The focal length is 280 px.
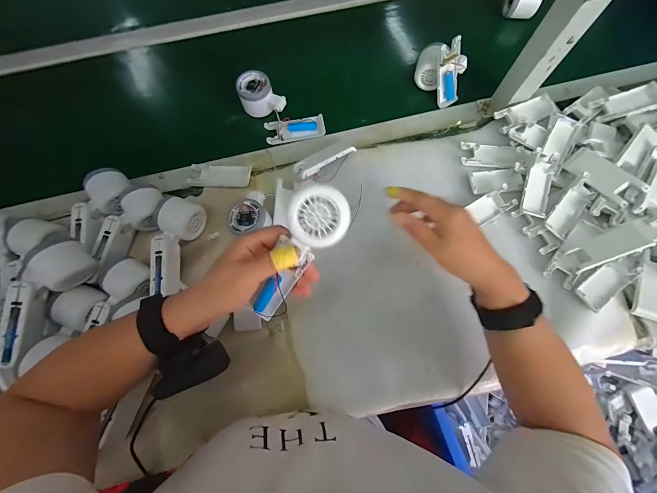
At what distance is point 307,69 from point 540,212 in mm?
462

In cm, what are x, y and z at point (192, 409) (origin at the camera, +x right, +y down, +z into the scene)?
(-18.2, 21.8, 37.9)

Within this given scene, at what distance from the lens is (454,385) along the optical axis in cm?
38.8

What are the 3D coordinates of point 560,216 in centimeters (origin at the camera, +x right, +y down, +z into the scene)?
(35.8, -4.5, 43.5)

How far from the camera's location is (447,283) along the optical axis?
0.408 metres

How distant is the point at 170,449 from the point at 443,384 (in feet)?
1.222

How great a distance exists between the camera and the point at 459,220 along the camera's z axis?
29.7 centimetres

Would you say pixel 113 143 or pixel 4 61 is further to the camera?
pixel 113 143

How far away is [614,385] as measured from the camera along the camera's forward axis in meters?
0.503

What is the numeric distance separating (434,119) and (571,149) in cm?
22.0

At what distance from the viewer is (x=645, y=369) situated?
49.4 centimetres

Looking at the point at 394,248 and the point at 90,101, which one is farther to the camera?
the point at 90,101

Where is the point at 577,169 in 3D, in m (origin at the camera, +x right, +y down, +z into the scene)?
(0.386, -0.119, 0.438)

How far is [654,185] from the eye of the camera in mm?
409

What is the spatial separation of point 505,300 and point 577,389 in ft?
0.334

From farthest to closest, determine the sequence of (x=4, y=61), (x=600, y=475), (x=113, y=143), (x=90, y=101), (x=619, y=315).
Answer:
1. (x=113, y=143)
2. (x=90, y=101)
3. (x=4, y=61)
4. (x=619, y=315)
5. (x=600, y=475)

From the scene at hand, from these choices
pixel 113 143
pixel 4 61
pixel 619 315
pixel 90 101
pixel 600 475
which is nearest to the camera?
pixel 600 475

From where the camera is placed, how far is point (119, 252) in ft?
1.387

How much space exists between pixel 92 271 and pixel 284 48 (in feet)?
1.587

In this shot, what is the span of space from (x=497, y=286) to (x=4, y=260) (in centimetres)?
62.4

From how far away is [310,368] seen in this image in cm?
40.0

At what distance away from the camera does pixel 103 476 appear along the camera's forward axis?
0.344 m

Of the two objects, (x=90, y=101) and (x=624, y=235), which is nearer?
(x=624, y=235)
